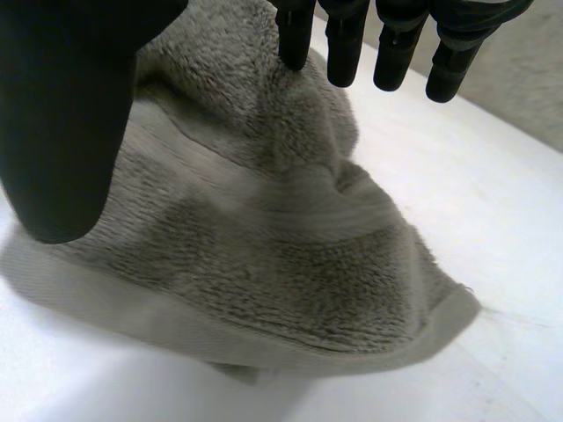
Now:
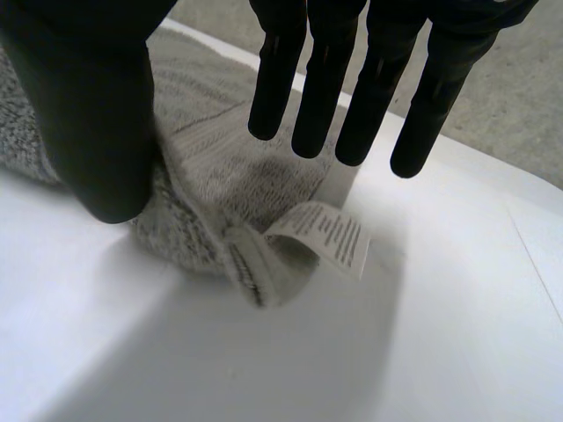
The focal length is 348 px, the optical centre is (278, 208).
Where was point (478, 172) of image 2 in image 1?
out of view
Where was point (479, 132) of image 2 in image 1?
out of view
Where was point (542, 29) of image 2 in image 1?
out of view
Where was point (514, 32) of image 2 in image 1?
out of view
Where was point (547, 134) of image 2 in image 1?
out of view
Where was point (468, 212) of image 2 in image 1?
out of view
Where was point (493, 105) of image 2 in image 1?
out of view
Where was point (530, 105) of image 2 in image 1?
out of view
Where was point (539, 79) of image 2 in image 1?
out of view
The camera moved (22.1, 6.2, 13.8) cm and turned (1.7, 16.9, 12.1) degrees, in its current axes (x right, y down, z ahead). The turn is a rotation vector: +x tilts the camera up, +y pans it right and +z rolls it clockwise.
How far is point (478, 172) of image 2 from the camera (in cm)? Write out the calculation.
Match in image 1: out of view, so can't triangulate
Estimated depth: about 43.0 cm
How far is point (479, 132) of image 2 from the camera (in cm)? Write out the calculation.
Match in image 1: out of view, so can't triangulate
Estimated depth: about 48.8 cm
